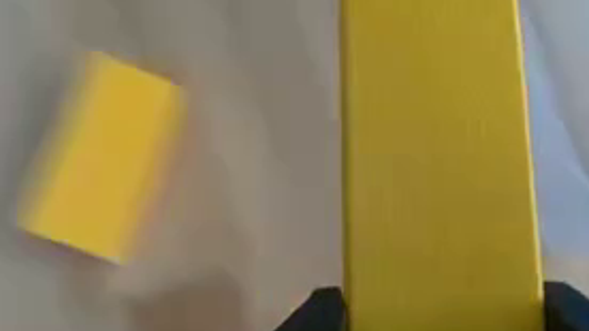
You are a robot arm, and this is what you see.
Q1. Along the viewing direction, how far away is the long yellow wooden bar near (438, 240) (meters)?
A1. It's roughly 0.097 meters from the lens.

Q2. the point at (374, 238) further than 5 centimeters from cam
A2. yes

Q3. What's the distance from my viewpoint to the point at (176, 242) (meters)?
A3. The point at (176, 242) sits about 0.241 meters away.

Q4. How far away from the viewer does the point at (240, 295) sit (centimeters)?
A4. It's roughly 24.3 centimeters from the lens.

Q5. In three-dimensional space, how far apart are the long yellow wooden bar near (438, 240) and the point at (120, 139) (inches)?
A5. That's roughly 6.0 inches.

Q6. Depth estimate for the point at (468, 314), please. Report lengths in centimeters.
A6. 9.3 centimeters.

